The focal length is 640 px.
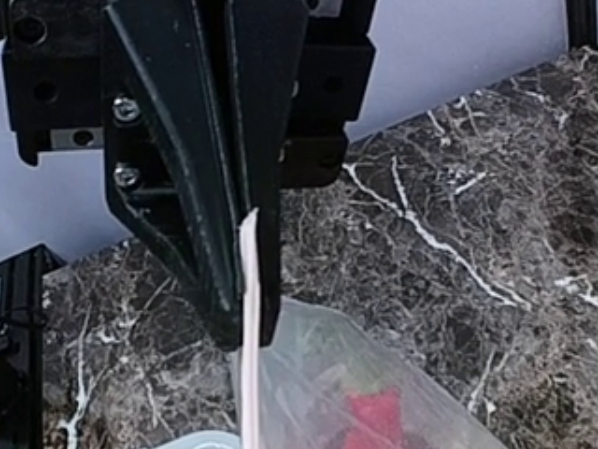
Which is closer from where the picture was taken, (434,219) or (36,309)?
(434,219)

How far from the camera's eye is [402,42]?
2.283 ft

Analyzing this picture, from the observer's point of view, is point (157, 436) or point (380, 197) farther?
point (380, 197)

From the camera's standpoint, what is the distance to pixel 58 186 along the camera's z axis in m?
0.690

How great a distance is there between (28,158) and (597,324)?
0.430 m

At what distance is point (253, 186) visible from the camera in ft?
0.401

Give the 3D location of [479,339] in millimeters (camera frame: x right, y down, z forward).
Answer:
(141, 89, 480)

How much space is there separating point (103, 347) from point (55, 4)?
490 mm

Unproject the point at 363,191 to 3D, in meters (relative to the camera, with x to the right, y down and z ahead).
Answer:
(0.064, -0.032, 0.636)

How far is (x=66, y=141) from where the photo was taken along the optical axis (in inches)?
6.88

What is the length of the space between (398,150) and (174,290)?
0.272 metres

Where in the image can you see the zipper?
(251, 427)

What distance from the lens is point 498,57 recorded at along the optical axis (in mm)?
745

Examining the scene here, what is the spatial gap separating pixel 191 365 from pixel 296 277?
0.403 ft

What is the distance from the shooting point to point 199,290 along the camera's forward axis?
126mm

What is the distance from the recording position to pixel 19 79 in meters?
0.152

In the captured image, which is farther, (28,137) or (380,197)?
(380,197)

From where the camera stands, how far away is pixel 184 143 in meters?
0.123
